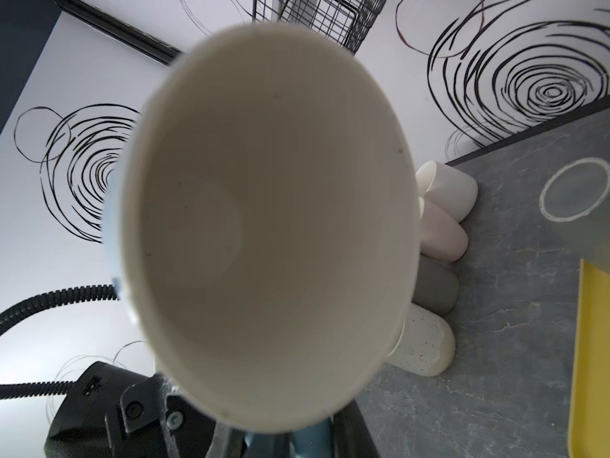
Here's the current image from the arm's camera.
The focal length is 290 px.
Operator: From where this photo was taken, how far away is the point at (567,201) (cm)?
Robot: ~23.4 centimetres
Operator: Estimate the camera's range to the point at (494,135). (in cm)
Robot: ~53.5 centimetres
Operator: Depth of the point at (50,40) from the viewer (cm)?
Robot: ~70.4 centimetres
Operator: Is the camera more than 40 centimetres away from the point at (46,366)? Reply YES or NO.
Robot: YES
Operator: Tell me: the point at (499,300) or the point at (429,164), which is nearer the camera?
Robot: the point at (499,300)
